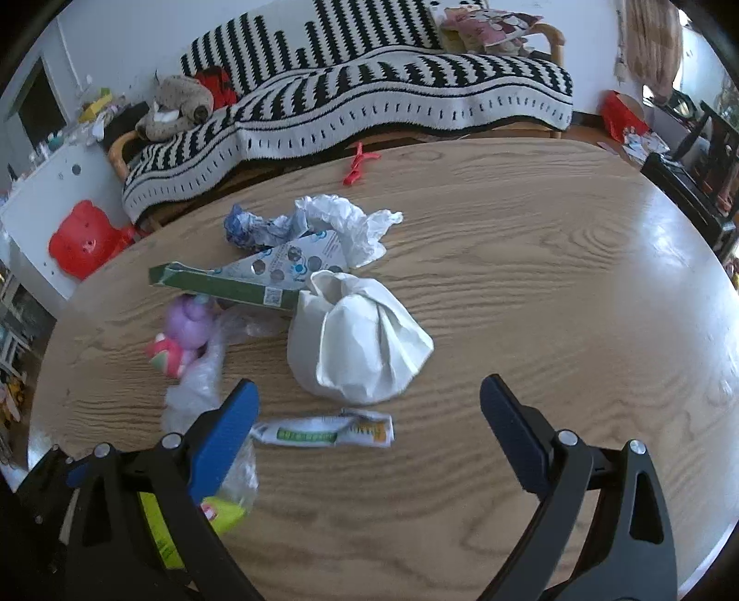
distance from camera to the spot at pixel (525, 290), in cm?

The camera is 17.3 cm from the spot at pixel (525, 290).

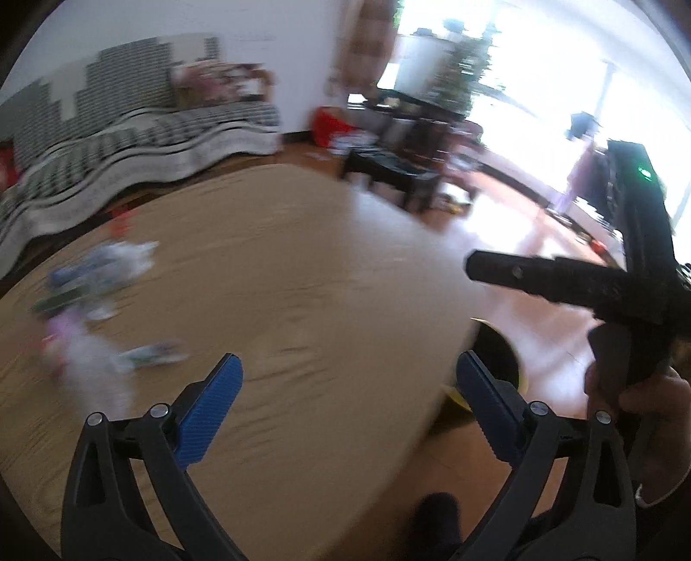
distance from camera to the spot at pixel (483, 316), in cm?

The camera is 95.2 cm from the spot at pixel (483, 316).

